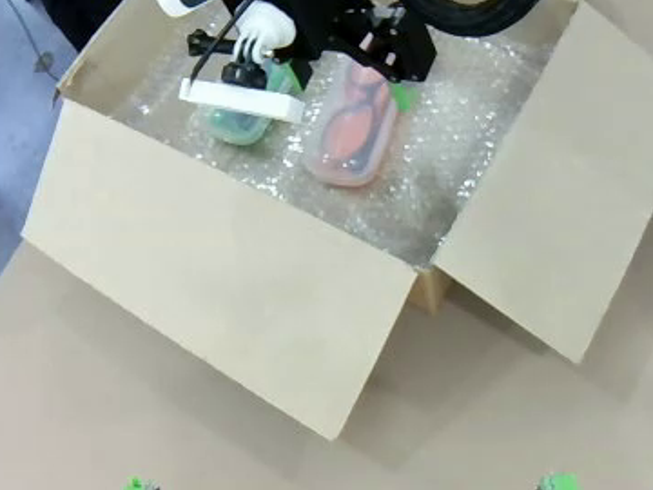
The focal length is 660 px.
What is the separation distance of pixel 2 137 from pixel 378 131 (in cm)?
177.4

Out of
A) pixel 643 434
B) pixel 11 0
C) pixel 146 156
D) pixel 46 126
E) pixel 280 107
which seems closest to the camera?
pixel 280 107

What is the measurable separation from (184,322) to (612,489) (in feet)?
1.113

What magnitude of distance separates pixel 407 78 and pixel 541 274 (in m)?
0.174

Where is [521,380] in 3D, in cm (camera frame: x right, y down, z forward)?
(14.5, 9.9, 46.7)

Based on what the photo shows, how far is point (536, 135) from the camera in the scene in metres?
0.425

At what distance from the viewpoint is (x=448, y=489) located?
17.68 inches

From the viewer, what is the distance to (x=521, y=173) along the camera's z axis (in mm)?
418

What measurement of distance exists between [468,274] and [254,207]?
0.508 feet

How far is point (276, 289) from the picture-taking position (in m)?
0.447

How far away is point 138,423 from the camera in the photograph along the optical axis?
1.695 feet

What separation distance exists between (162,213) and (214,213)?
0.048 meters

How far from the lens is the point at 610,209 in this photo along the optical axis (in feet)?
1.403

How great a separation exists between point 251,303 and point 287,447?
0.119 meters

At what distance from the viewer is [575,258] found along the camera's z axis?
0.417 m

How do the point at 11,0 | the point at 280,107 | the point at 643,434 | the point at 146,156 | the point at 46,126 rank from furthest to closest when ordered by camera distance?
1. the point at 11,0
2. the point at 46,126
3. the point at 146,156
4. the point at 643,434
5. the point at 280,107

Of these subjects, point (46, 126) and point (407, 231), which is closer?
point (407, 231)

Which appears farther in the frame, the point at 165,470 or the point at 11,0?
the point at 11,0

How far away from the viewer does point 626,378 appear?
17.74 inches

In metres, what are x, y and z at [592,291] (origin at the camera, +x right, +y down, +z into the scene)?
(0.178, 0.028, 0.417)

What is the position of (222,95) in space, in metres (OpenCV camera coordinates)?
(-0.064, -0.093, 0.397)

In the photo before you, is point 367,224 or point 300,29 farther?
point 367,224

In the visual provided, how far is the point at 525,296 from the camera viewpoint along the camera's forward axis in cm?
40.5
